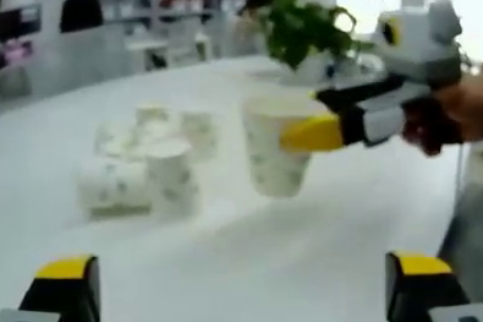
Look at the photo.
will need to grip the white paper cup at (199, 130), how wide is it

5.0 centimetres

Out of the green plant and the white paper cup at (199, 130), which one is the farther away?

the green plant

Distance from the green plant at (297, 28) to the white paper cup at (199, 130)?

50.8 centimetres

